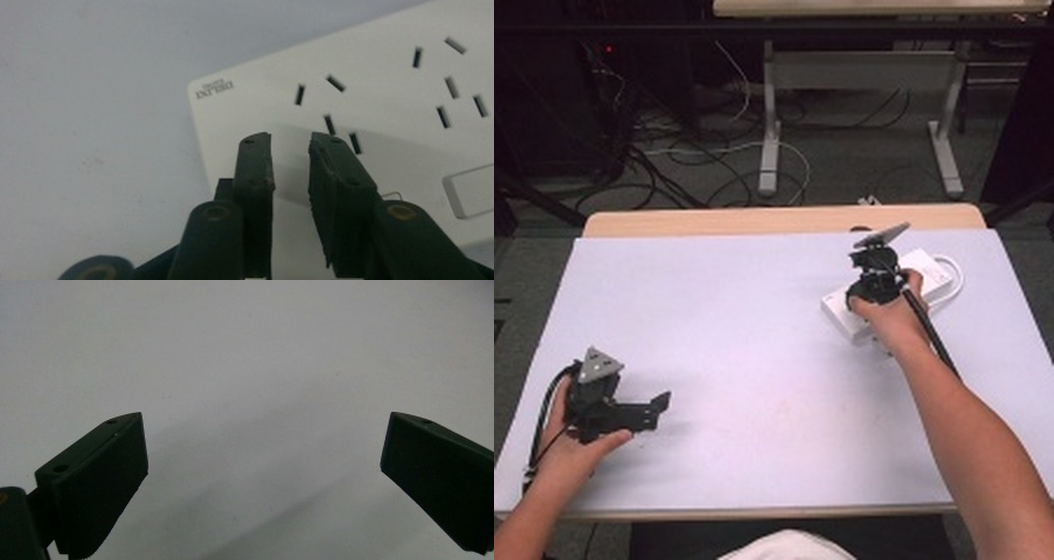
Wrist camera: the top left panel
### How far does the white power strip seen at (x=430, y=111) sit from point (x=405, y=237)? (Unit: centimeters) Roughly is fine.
7

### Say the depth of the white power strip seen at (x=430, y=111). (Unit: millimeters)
113

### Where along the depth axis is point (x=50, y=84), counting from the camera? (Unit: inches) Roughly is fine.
7

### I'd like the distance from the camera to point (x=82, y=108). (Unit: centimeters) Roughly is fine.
17

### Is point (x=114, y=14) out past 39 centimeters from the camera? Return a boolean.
false

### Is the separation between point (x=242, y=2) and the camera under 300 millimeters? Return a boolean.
true

